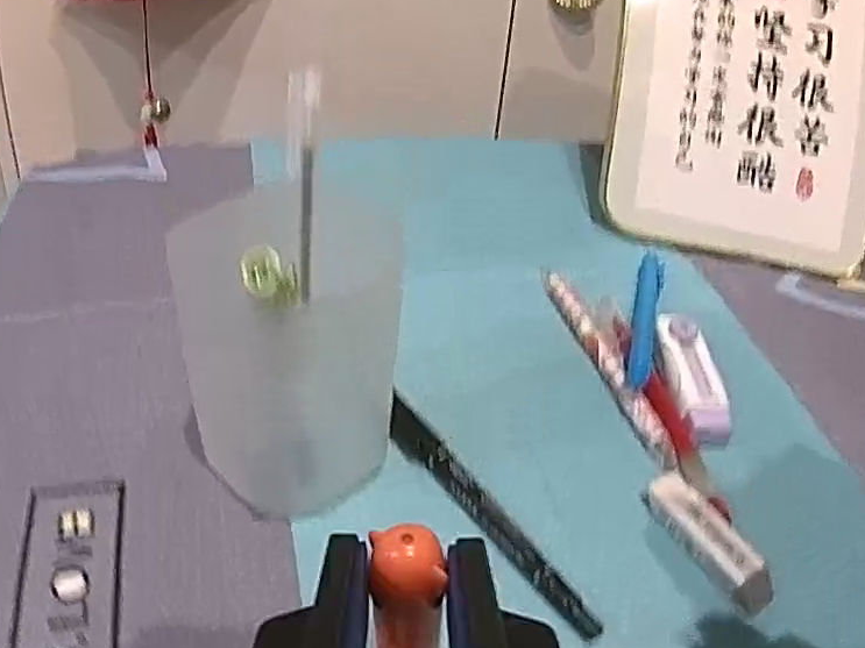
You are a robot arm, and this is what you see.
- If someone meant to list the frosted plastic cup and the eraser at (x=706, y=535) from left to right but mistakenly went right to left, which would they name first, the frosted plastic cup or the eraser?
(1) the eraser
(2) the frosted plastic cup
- 1
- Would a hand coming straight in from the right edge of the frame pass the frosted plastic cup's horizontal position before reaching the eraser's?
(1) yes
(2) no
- 2
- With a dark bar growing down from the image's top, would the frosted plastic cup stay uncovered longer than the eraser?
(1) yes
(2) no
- 2
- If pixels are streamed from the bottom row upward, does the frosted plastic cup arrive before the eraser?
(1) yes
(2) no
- 2
